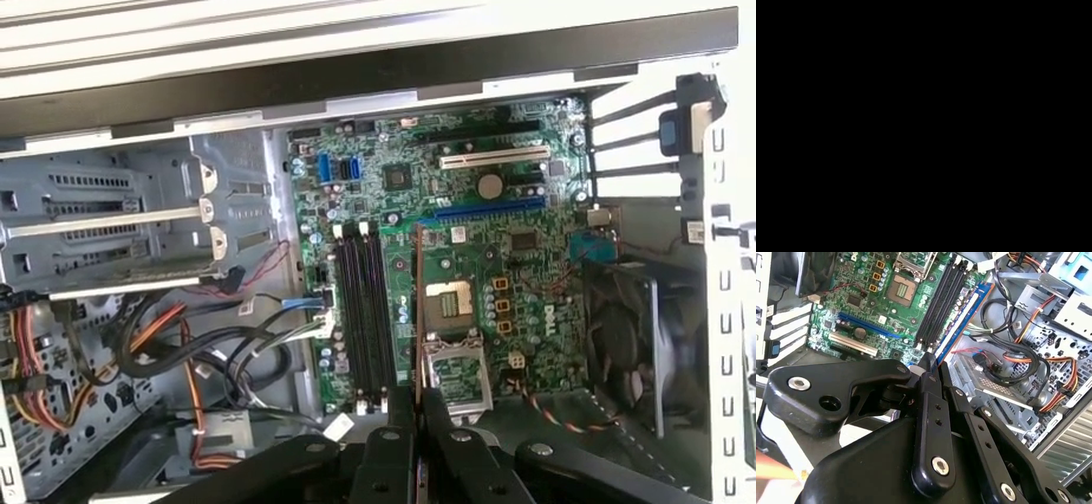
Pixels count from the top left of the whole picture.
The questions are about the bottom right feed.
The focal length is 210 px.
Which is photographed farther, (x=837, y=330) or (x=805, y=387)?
(x=837, y=330)

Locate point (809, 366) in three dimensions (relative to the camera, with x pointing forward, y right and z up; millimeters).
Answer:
(82, -45, 4)

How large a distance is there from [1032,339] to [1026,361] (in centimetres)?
7.7

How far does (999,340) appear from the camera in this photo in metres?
0.353

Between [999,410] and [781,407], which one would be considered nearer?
[781,407]

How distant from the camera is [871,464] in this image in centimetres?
6.2

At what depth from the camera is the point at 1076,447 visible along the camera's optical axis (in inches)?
21.74

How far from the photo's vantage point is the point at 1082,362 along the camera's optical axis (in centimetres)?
29.4

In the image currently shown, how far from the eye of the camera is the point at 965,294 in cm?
34.3

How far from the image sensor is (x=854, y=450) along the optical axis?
64 millimetres

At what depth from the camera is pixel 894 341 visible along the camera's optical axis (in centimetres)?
38.2

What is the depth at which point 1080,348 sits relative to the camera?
0.993ft

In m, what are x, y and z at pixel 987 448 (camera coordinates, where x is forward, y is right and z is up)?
(0.082, 0.026, -0.028)

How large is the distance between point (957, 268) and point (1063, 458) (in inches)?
22.54

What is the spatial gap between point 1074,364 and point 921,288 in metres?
0.255

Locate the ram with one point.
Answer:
(962, 317)

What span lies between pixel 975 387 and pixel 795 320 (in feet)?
0.924

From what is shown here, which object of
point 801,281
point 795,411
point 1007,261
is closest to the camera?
point 795,411
